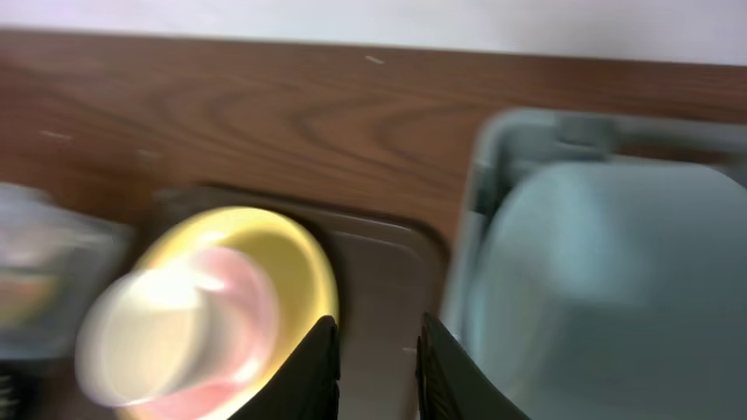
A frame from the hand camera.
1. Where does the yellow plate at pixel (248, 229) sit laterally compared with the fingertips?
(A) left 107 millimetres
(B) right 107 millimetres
(A) left 107 millimetres
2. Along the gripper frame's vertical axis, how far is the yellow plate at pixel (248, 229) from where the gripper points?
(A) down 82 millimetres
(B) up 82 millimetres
(A) down 82 millimetres
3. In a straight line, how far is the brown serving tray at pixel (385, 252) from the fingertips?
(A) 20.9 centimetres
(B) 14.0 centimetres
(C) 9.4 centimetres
(A) 20.9 centimetres
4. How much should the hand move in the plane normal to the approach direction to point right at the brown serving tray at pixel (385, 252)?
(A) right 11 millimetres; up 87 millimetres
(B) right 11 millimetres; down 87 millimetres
(B) right 11 millimetres; down 87 millimetres
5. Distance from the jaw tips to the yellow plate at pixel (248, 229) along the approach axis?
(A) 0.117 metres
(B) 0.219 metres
(B) 0.219 metres
